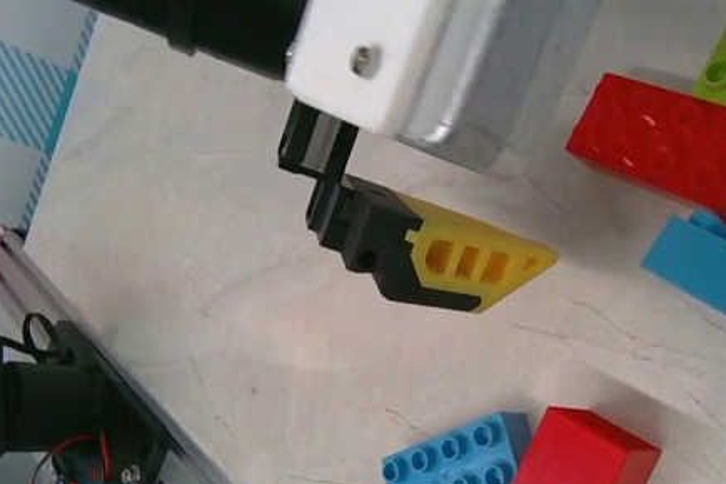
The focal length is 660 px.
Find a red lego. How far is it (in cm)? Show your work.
Pixel: (700, 152)
Edge pixels: (655, 189), (693, 96)
Span in pixels = √((693 - 655)² + (189 - 96)²) = 100 px
True span ≈ 3.2 cm
Depth = focal length · true span / span in pixels = 660 · 3.2 / 100 = 21.1 cm
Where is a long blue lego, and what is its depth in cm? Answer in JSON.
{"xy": [454, 474], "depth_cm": 25.9}
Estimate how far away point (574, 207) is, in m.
0.263
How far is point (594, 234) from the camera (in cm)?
25.6
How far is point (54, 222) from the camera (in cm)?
60.2
